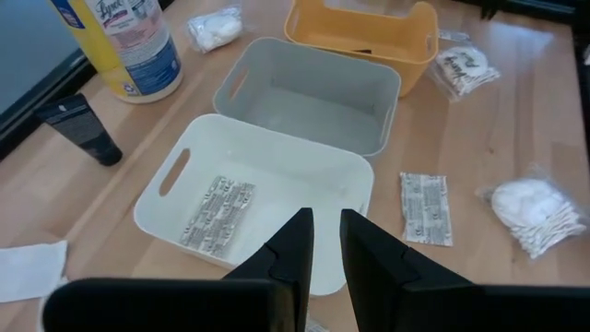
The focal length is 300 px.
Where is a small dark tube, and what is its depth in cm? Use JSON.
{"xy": [68, 114], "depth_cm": 30.8}
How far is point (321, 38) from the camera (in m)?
0.51
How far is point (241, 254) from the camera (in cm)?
31.7
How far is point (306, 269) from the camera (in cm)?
7.4
